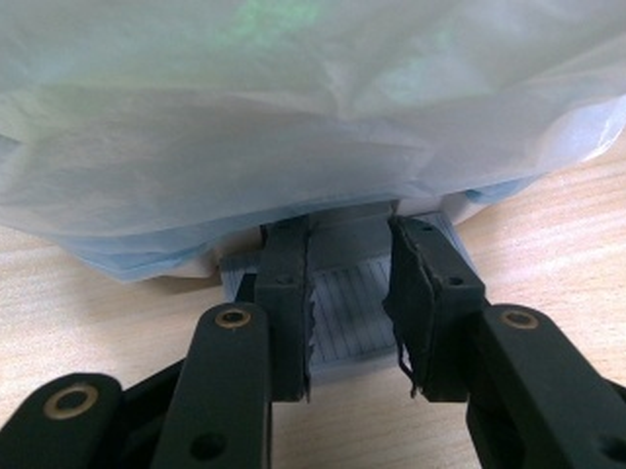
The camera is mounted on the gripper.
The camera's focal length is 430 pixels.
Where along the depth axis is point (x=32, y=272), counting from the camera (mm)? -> 142 mm
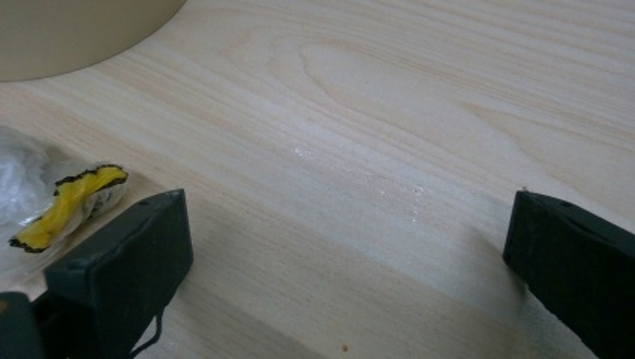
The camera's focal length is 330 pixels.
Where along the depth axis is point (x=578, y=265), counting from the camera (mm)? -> 63 mm
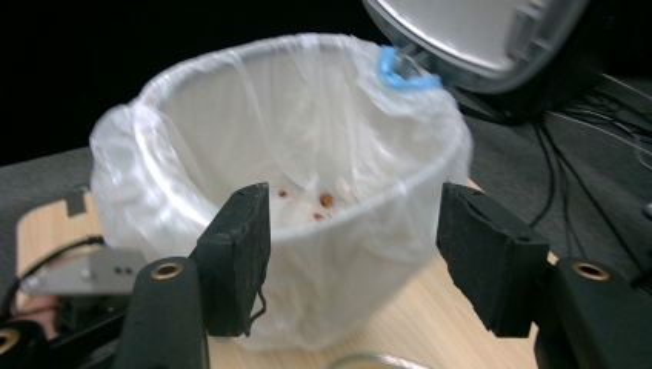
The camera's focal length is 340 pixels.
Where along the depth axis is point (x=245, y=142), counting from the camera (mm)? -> 337 mm
